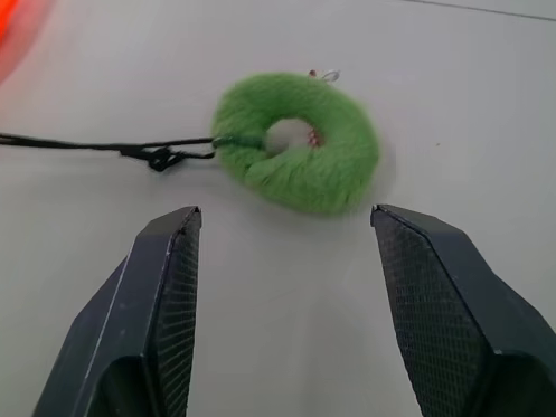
what is distance of point (330, 206) to the camera
Measure in centimeters.
Answer:
16.4
what is distance of point (119, 278) to the camera
Measure in centimeters.
Answer:
6.8
what is distance of point (326, 209) to the camera
Measure in centimeters.
Answer:
16.5
what is distance of point (168, 360) to the camera
Measure in centimeters.
Answer:
6.4
what is distance of point (182, 139) to the camera
Measure in centimeters.
Answer:
19.6
what is distance of point (281, 219) to the camera
Measure in centimeters.
Answer:
16.5
